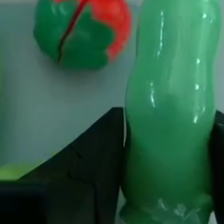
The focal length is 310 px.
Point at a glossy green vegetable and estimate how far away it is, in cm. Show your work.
Position in the image: (170, 64)
Endpoints: (125, 100), (214, 104)
Size in the image = sqrt((214 - 125)^2 + (104 - 100)^2) = 89 px
Real size: about 2.5 cm
Distance from the camera = focal length * real size / size in the image = 310 * 2.5 / 89 = 8.7 cm
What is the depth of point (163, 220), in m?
0.086
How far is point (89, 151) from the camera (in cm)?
7.1
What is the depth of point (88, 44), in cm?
12.9
